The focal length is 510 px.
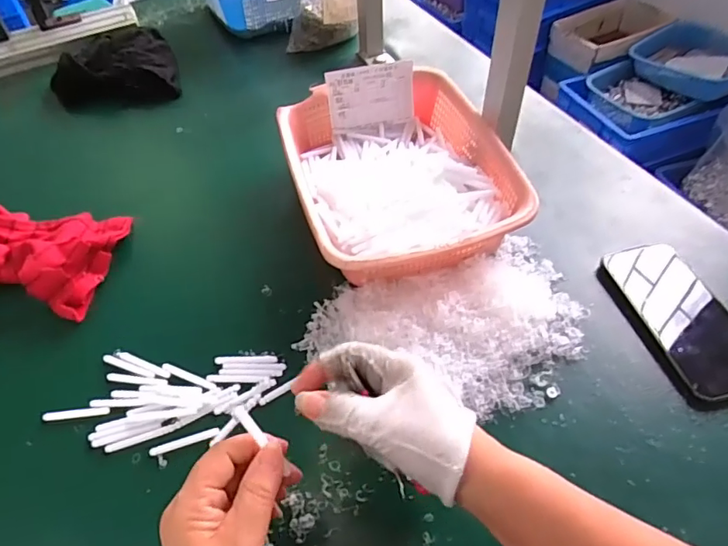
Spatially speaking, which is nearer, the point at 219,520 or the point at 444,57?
the point at 219,520

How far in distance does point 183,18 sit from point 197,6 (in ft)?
0.153

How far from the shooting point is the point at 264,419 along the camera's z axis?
0.442m

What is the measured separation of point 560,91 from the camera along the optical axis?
4.751 feet

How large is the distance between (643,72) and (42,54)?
4.486 ft

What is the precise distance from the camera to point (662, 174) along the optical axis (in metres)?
1.322

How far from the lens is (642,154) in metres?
1.305

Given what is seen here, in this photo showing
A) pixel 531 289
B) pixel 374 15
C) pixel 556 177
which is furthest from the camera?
pixel 374 15

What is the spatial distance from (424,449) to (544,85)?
152.1 cm

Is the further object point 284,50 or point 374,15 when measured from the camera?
point 284,50

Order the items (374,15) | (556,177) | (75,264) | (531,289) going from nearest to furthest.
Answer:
1. (531,289)
2. (75,264)
3. (556,177)
4. (374,15)

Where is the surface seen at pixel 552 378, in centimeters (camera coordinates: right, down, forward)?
(16.4, 9.2, 45.3)

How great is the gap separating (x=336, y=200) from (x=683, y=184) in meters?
1.143

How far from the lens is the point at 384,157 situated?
0.612m

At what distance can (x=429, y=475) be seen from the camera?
307mm

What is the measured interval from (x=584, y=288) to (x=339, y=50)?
21.69 inches

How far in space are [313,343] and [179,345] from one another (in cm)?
13.5

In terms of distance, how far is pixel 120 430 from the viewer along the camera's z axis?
1.435ft

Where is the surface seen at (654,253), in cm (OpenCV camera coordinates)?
(29.6, -2.0, 53.3)

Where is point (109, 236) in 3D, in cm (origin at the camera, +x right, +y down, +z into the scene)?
(-29.0, -4.2, 57.0)

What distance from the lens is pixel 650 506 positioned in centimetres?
39.2

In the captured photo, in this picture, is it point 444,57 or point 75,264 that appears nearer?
point 75,264

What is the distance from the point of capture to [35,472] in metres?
0.422
